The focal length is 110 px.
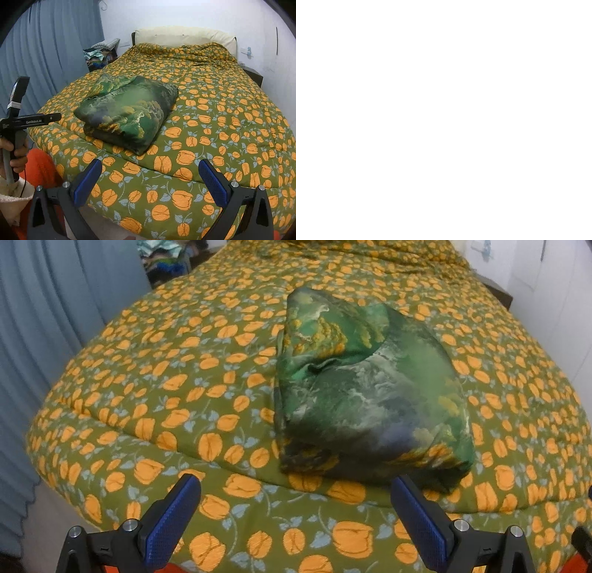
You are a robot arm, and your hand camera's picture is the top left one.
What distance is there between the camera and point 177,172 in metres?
0.266

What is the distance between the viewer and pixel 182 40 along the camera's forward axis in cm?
128.0

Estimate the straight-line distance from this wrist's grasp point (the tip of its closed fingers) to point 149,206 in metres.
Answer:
0.152

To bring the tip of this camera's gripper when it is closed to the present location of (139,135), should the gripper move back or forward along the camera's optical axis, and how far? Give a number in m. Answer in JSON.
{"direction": "forward", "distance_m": 0.163}

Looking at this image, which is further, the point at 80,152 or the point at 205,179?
the point at 80,152

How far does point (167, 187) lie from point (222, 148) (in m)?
0.208

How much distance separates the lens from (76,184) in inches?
2.52

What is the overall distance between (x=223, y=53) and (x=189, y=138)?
150.0cm

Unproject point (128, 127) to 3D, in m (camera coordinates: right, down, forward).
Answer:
(-0.052, 0.002, 0.286)

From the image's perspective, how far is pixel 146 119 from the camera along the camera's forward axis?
313mm

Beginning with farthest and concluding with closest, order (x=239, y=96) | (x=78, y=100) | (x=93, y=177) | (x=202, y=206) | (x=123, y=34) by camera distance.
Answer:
1. (x=123, y=34)
2. (x=78, y=100)
3. (x=239, y=96)
4. (x=202, y=206)
5. (x=93, y=177)

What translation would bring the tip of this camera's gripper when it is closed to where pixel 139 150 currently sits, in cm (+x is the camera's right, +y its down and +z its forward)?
(-2.7, 3.0, 18.2)

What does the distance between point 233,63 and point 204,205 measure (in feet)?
5.201

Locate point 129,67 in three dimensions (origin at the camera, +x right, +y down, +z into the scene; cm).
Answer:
(-21.5, -64.5, 109.1)

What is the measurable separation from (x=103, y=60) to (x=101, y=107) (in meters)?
2.119

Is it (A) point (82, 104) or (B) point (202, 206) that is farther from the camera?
(A) point (82, 104)

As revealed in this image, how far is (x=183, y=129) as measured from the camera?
0.368 metres

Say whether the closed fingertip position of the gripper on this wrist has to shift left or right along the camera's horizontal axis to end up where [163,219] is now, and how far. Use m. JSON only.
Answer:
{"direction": "right", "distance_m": 0.028}

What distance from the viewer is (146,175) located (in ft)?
0.896

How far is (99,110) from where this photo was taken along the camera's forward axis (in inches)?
12.27

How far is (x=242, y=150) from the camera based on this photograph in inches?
10.73

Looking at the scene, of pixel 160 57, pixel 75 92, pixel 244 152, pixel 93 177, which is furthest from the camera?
pixel 160 57

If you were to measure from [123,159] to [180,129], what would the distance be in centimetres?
20.5

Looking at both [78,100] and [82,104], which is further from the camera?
[78,100]

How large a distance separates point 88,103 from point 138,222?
36.2cm

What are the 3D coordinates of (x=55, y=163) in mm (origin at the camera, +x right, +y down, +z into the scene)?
(-335, 129, 289)

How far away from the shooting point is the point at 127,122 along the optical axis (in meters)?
0.297
